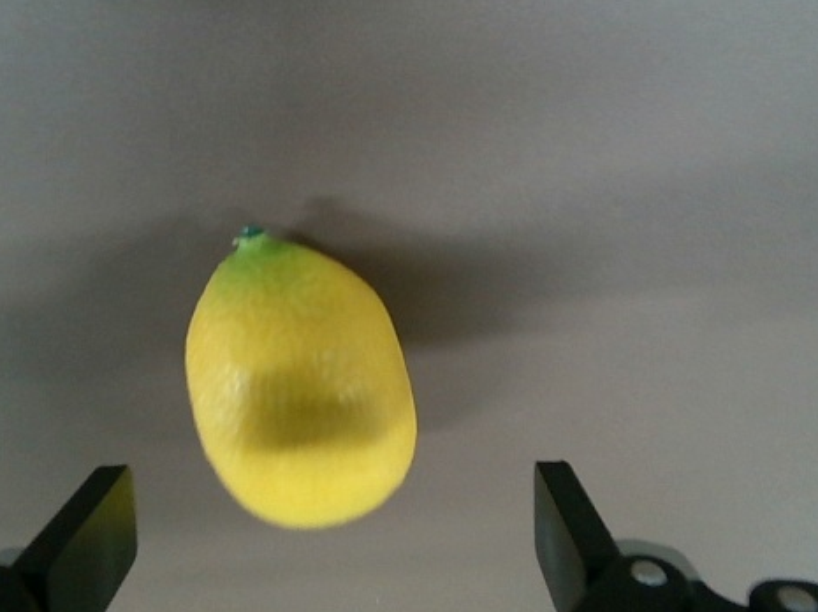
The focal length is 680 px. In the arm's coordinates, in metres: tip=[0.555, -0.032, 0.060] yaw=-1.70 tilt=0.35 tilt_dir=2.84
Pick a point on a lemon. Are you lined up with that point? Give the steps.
Lemon: at (299, 389)
Going straight down, the gripper lands at: (343, 419)
Error right in the image ≈ -0.011 m
Error up in the image ≈ 0.009 m
Image right, in the arm's axes = (cos(yaw), sin(yaw)) = (cos(-1.70), sin(-1.70)) = (-0.129, -0.992)
Image up, in the arm's axes = (-sin(yaw), cos(yaw)) = (0.992, -0.129)
Move = error right × image right + error up × image up = -0.011 × (-0.129, -0.992) + 0.009 × (0.992, -0.129) = (0.010, 0.010) m
Goal = tip + move = (0.555, -0.032) + (0.010, 0.010) = (0.565, -0.022) m
Distance to move = √(0.010² + 0.010²) = 0.014 m
Lined up (within 0.02 m)? 0.014 < 0.02, so yes
